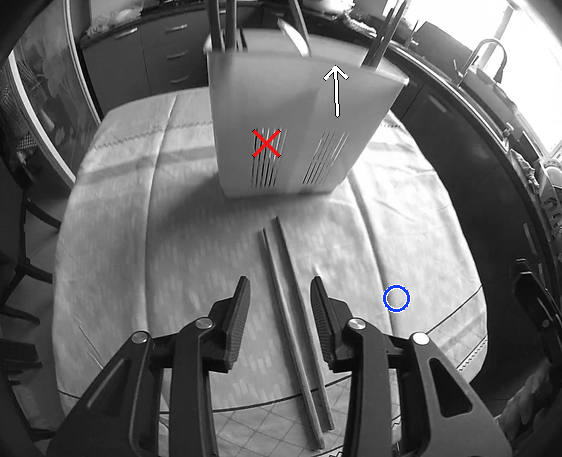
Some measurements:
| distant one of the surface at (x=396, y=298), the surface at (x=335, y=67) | The surface at (x=396, y=298) |
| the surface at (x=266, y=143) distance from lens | 0.161 m |
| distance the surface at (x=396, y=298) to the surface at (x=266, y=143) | 0.207 m |
